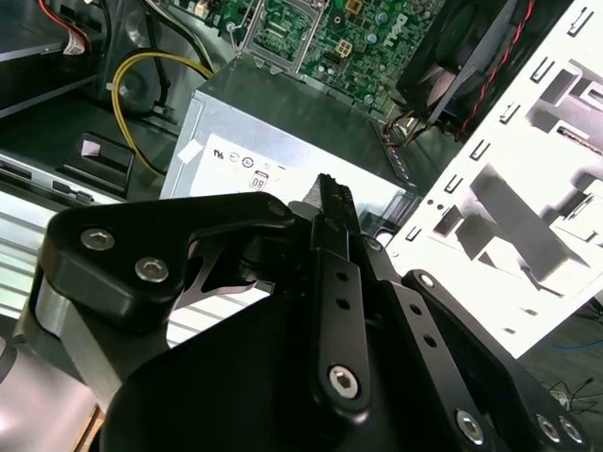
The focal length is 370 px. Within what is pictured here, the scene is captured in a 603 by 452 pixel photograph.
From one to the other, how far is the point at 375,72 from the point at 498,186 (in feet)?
0.569

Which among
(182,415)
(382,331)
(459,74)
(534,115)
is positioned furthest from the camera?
(534,115)

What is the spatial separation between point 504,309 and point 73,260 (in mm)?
532

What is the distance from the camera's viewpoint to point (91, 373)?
7.1cm

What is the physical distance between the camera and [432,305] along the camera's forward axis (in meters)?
0.107

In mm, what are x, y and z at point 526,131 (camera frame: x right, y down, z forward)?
(216, -89, 354)

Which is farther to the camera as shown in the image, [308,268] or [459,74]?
[459,74]

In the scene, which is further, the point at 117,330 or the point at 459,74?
the point at 459,74

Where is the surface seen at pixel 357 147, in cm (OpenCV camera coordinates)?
(3.8, -5.1, 24.9)

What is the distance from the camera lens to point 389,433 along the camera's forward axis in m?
0.065

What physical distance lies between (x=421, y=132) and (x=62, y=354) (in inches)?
9.65

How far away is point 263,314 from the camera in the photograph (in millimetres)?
83

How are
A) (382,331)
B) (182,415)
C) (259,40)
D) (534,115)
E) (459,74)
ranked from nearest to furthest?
1. (182,415)
2. (382,331)
3. (459,74)
4. (259,40)
5. (534,115)

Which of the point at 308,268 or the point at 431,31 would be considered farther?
the point at 431,31

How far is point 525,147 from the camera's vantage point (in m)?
0.362

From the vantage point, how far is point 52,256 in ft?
0.230

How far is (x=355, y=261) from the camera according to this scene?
0.387 ft

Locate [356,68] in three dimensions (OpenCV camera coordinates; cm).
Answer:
(4.8, -13.4, 31.9)

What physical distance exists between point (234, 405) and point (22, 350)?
474mm

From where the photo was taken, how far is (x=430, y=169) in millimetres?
255

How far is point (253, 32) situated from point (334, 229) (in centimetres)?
24.1

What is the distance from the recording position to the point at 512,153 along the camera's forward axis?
36.6 centimetres
